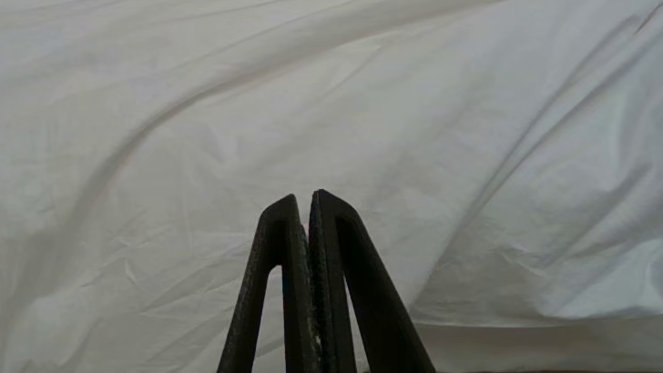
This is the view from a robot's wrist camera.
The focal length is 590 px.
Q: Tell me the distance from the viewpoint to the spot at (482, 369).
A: 56.4 centimeters
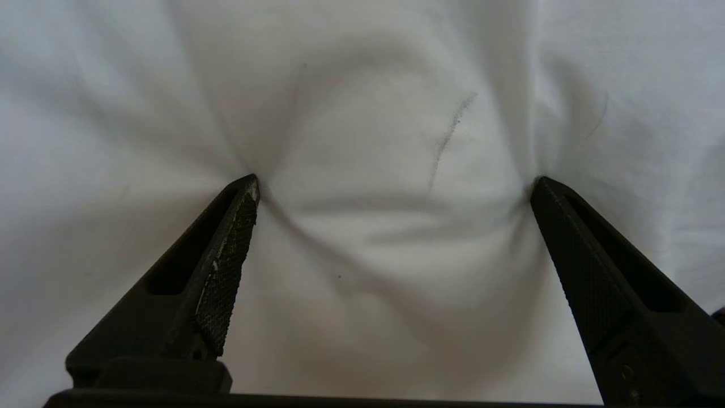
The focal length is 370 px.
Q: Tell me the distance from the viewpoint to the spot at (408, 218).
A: 13.2 centimeters
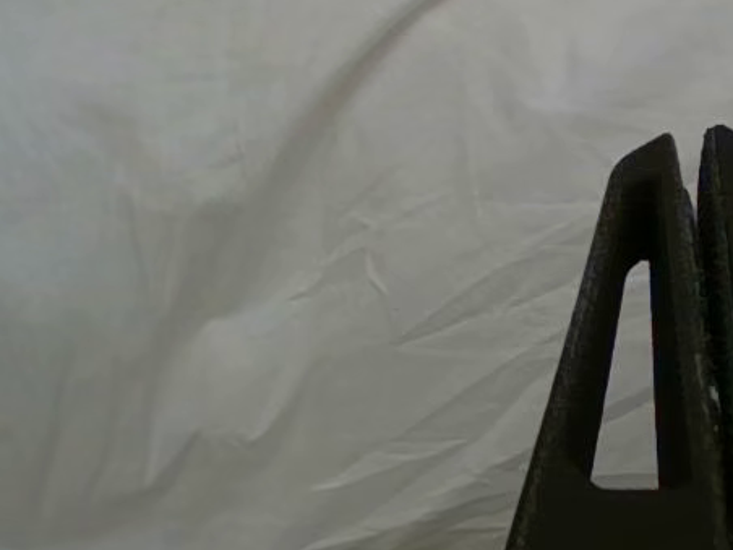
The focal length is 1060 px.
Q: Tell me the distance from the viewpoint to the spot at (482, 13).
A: 41.1 centimeters
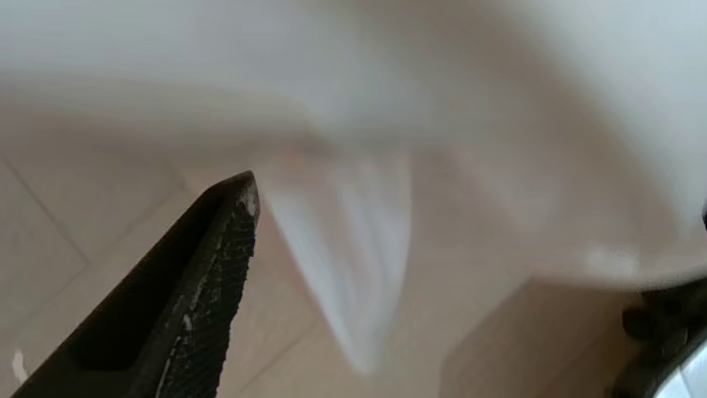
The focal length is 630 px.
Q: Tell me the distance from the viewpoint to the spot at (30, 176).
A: 64.1 centimeters
